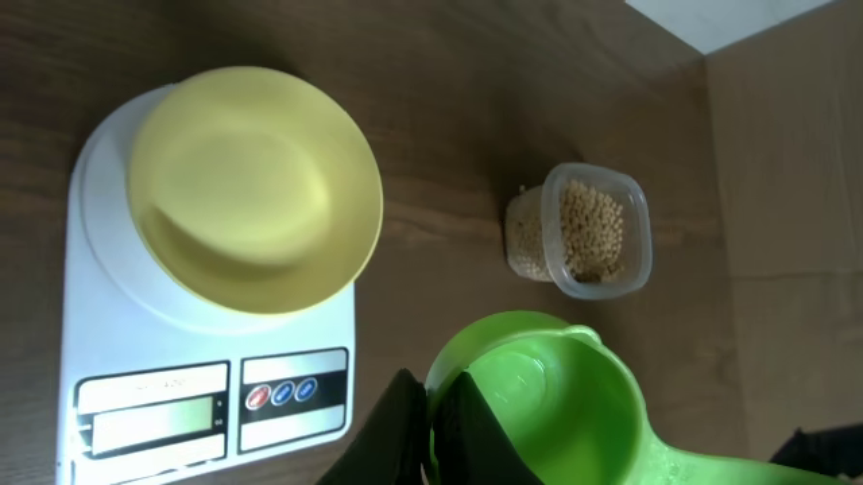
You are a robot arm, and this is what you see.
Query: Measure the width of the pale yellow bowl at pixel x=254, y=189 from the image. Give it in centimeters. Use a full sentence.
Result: In reality, the pale yellow bowl at pixel x=254, y=189 is 11.8 centimeters wide.
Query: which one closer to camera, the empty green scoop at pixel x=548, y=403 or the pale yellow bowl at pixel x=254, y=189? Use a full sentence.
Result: Of the empty green scoop at pixel x=548, y=403 and the pale yellow bowl at pixel x=254, y=189, nearest the camera position is the empty green scoop.
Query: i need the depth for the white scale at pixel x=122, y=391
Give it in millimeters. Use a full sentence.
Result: The camera is separated from the white scale at pixel x=122, y=391 by 215 millimeters.
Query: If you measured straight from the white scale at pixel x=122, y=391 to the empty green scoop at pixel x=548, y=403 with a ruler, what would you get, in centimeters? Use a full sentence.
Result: Taking depth into account, the white scale at pixel x=122, y=391 and the empty green scoop at pixel x=548, y=403 are 21.4 centimeters apart.
